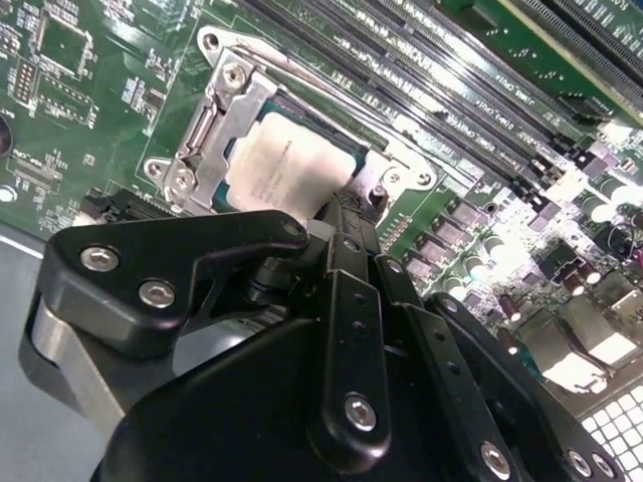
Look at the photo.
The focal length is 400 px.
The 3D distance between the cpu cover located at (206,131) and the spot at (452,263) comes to 119 millimetres.
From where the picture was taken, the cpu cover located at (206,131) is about 148 millimetres away.
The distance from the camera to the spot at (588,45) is 125 millimetres.
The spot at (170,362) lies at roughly 71 millimetres from the camera.
